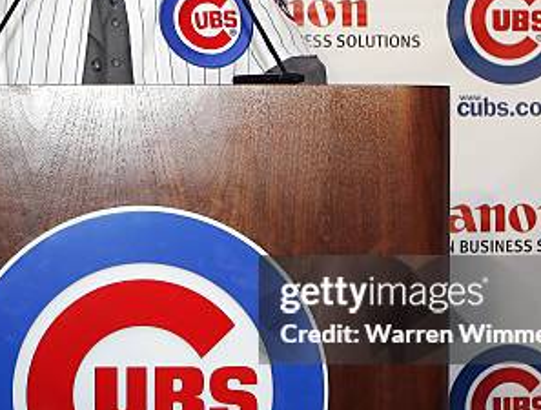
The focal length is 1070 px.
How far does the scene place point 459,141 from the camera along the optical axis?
2.68 meters

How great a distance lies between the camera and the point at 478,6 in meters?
2.67

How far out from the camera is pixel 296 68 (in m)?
1.82

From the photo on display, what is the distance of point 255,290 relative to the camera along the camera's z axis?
126cm

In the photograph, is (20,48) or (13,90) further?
(20,48)

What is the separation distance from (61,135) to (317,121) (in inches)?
12.0

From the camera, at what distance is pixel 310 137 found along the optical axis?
1283mm

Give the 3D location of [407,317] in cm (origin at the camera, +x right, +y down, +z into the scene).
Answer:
(16, 13, 130)

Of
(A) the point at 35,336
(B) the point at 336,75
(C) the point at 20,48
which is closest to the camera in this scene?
(A) the point at 35,336

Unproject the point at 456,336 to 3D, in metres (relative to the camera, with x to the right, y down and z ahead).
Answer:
(0.45, 0.32, 2.66)

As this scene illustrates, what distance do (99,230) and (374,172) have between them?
0.33m

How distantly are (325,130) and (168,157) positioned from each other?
0.62ft

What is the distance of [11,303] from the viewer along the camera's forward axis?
1232 millimetres

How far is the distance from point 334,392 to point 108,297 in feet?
0.95

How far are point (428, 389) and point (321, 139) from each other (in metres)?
0.32

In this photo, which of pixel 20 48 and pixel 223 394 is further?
pixel 20 48

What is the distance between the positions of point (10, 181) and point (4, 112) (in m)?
0.08

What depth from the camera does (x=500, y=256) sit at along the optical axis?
2696 millimetres

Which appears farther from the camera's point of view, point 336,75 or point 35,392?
point 336,75

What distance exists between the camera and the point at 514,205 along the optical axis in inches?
106

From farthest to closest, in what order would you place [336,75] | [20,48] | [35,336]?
[336,75]
[20,48]
[35,336]

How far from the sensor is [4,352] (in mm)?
1229

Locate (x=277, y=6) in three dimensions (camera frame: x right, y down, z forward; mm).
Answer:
(15, -417, 2247)
